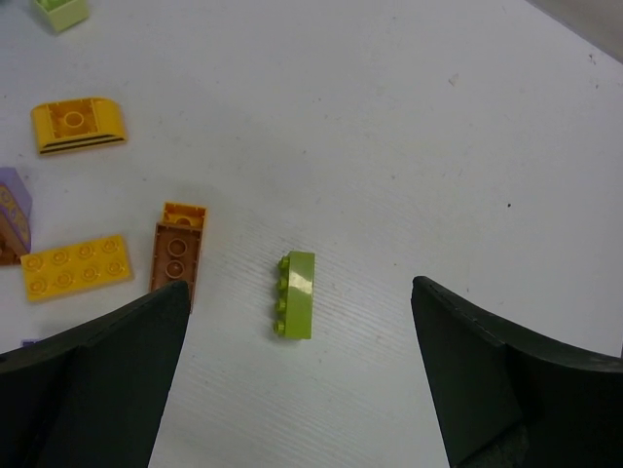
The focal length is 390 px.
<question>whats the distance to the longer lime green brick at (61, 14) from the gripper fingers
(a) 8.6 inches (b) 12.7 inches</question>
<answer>b</answer>
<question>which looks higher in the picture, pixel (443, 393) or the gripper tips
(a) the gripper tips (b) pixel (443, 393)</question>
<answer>a</answer>
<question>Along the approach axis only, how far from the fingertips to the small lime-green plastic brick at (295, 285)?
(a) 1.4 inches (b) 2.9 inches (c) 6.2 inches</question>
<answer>b</answer>
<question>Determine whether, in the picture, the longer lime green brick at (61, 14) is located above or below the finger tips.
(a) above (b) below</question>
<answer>a</answer>
